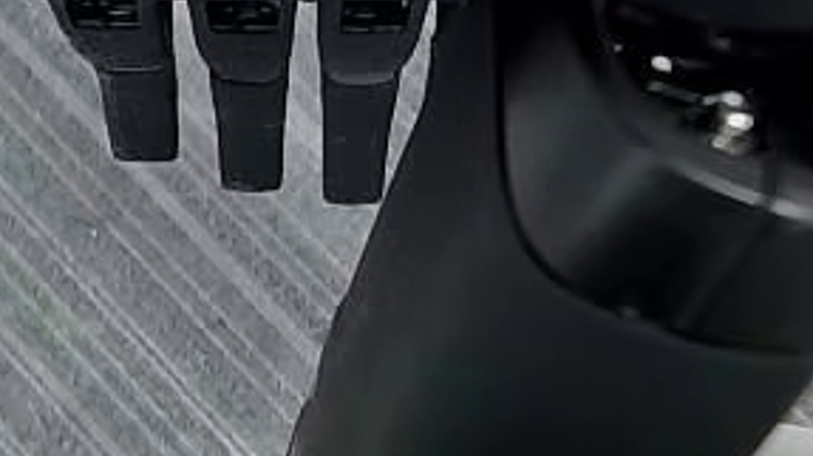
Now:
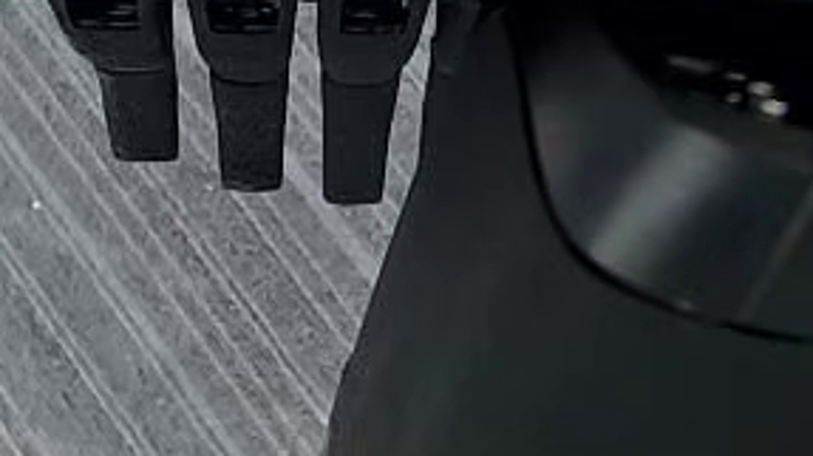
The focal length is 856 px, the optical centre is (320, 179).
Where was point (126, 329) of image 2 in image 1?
[26, 379]
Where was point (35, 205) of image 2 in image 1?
out of view
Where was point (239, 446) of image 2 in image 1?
out of view
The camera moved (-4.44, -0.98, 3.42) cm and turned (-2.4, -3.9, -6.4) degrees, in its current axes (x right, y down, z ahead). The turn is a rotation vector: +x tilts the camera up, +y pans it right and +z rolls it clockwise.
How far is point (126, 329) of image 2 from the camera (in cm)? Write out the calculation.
Match in image 1: (26, 379)
Lens distortion: small
Without the rotation = (26, 379) rotated by (2.4, 3.9, 6.4) degrees = (74, 308)
Shift in x = 74 - 126 = -52 px
Pixels from centre = 74 - 320 = -246 px
Depth = (focal length * move right - pixels from centre * move ahead) / shift = (856 * (-4.44) - (-246) * 3.42) / (-52) = (-3800.64 - (-841.32)) / (-52) = -2959.32 / (-52) = 56.9 cm
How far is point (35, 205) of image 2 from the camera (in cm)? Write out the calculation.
Match in image 1: out of view, so can't triangulate
Estimated depth ~ 59.2 cm
